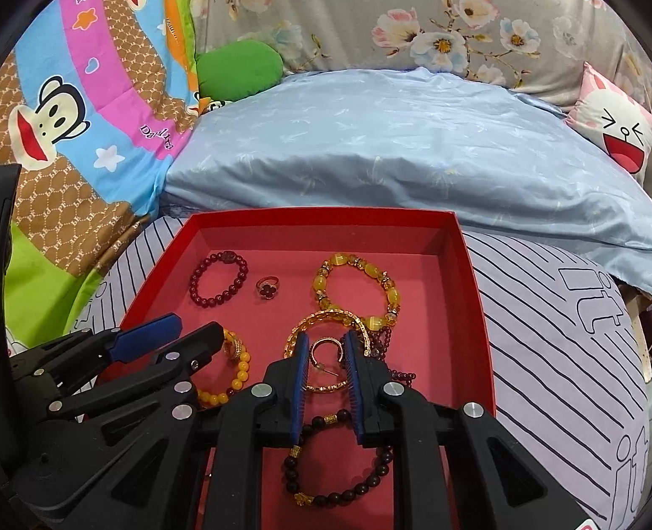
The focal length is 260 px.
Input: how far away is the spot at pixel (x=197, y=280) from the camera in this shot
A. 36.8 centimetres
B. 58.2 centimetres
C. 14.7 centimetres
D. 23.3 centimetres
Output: D
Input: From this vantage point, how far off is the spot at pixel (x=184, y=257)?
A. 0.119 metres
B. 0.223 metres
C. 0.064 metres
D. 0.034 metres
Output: B
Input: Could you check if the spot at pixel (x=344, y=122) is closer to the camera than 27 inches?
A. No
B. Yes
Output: B
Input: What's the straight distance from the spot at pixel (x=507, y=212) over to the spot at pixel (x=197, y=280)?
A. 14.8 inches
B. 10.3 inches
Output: A
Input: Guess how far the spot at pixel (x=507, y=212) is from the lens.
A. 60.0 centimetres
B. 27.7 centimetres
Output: B
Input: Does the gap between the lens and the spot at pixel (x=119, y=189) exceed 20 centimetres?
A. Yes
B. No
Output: A
